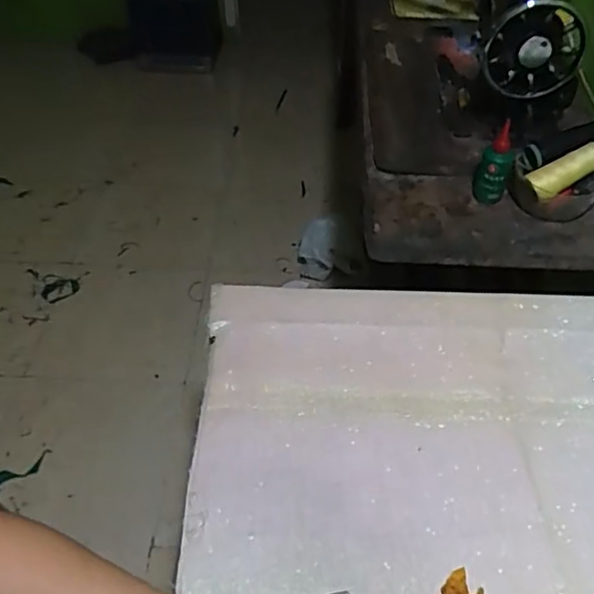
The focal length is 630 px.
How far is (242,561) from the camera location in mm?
543

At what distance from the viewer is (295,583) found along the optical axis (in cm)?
53.1

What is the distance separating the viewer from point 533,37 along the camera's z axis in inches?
31.16

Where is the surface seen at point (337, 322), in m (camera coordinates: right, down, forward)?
(0.046, 0.029, 0.716)

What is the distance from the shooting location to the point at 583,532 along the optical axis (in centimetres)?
55.6

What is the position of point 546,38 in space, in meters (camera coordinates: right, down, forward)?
(0.318, -0.330, 0.793)

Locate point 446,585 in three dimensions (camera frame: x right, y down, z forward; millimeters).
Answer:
(124, 238, 525)

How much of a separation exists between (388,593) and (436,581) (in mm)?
41

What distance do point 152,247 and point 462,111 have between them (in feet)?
3.693

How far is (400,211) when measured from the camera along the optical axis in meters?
0.863

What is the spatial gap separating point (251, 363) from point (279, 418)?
7.2cm

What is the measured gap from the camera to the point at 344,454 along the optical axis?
0.616m

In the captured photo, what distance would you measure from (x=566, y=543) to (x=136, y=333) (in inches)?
50.23

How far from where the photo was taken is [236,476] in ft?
1.962

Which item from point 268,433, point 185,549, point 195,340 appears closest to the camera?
point 185,549

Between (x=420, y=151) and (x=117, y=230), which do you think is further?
(x=117, y=230)

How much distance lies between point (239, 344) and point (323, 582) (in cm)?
26.7

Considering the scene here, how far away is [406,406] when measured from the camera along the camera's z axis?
654 millimetres

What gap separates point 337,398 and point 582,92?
596mm

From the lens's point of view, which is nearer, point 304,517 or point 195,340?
point 304,517

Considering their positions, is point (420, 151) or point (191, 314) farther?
point (191, 314)

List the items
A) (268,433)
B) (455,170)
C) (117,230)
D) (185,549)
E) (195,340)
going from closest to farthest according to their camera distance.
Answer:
1. (185,549)
2. (268,433)
3. (455,170)
4. (195,340)
5. (117,230)

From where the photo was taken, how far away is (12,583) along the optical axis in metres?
0.355
